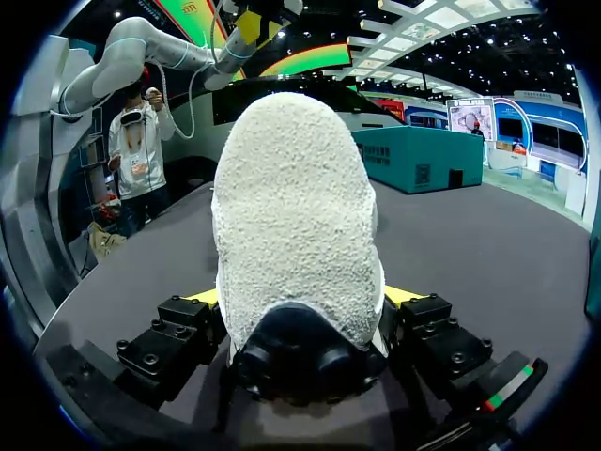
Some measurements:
Of the spot at (439, 153) and the spot at (415, 288), is the latter farther from the camera?
=> No.
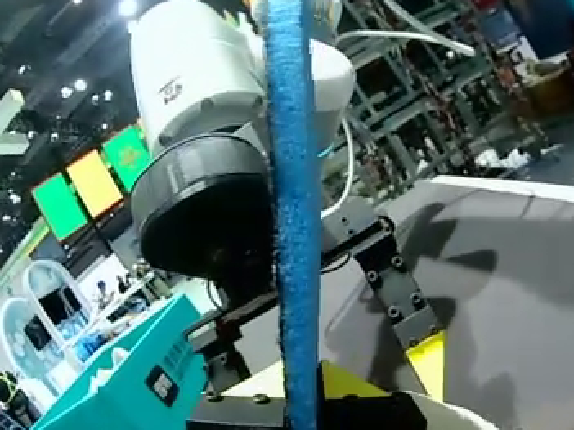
Of the spot at (61, 236) and the spot at (164, 58), is the latter farther from the camera?
=> No.
